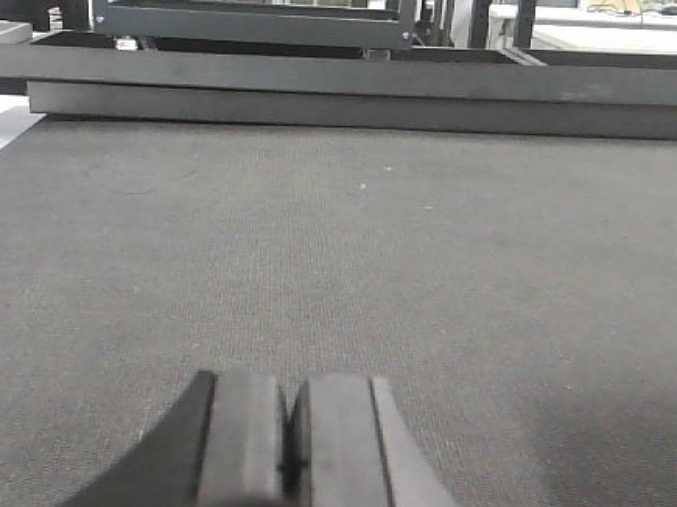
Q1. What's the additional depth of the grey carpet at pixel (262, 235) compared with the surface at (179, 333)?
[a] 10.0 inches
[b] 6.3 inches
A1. b

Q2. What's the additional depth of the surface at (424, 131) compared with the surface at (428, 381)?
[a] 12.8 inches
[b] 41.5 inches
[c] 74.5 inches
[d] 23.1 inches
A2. d

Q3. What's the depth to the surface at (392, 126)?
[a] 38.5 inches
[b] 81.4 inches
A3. a

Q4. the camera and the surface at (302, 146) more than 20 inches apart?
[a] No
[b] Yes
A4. b

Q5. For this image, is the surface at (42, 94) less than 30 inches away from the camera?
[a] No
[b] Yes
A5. a

